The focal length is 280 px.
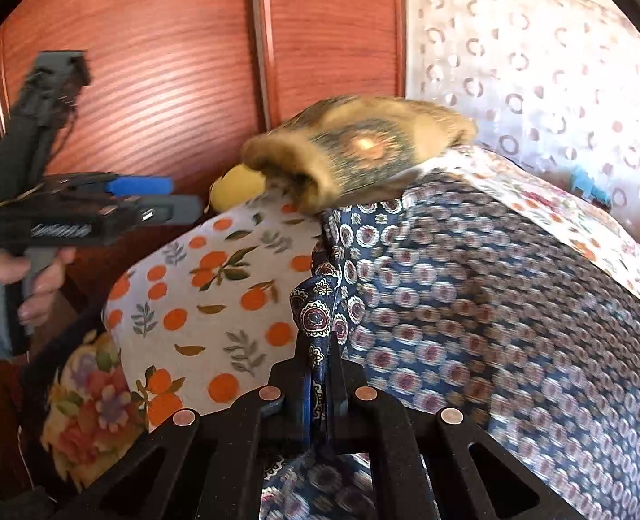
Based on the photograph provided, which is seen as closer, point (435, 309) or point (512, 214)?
point (435, 309)

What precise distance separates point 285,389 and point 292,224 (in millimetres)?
180

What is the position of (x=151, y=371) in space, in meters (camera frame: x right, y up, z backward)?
(-0.104, -0.068, -0.138)

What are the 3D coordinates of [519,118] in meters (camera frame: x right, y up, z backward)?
(1.279, 0.924, -1.271)

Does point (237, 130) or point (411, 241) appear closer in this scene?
point (411, 241)

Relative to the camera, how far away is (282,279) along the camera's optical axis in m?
0.193

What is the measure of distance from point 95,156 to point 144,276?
1.534ft

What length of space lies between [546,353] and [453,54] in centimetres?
204.1

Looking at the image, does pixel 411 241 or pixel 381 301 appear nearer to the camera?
pixel 381 301

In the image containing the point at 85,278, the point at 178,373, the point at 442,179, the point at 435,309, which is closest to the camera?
the point at 178,373

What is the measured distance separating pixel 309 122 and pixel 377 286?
0.210 meters

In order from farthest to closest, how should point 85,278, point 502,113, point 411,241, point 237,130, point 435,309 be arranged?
point 502,113 > point 237,130 > point 85,278 > point 411,241 > point 435,309

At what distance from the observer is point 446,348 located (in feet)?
0.475

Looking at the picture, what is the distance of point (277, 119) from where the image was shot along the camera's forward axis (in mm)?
714

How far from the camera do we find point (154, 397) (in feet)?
0.413

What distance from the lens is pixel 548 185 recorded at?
34.89 inches

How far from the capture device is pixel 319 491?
0.301ft

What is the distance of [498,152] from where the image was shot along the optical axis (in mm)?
1520

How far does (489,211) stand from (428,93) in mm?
1968

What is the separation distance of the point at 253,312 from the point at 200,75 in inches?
24.86

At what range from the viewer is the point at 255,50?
1.855 ft

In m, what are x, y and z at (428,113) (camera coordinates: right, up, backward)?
(0.134, 0.182, -0.291)

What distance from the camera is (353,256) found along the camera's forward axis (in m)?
0.191
